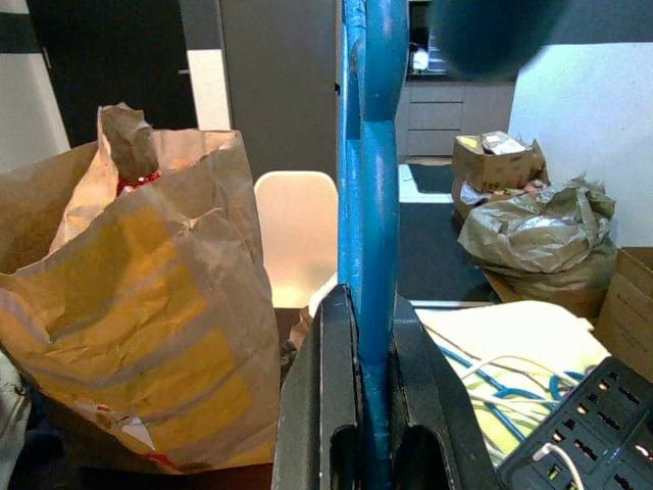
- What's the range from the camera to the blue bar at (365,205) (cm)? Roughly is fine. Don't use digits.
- Seven centimetres.
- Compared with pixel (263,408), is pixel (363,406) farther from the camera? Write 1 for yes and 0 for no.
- 0
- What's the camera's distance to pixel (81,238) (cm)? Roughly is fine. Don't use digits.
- Twenty-one centimetres.
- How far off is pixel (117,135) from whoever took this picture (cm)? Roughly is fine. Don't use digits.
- Thirty-four centimetres.
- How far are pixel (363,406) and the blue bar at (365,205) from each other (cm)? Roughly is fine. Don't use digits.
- Four centimetres.
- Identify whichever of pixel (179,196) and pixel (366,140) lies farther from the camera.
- Pixel (179,196).
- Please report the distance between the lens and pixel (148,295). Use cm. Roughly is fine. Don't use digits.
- Twenty-four centimetres.
